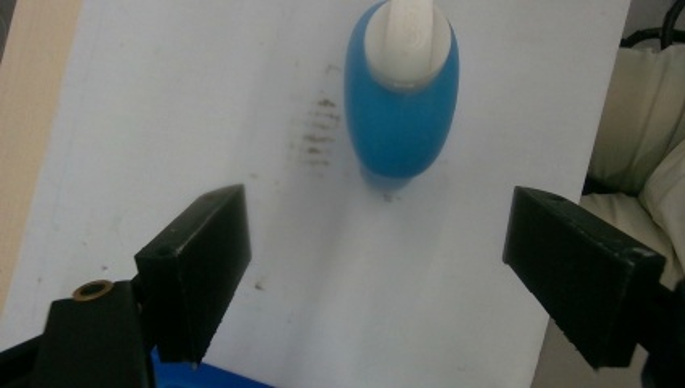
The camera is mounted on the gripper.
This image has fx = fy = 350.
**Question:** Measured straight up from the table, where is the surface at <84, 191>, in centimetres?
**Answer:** 0

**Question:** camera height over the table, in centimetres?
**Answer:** 32

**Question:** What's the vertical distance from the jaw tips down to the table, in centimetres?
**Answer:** 21

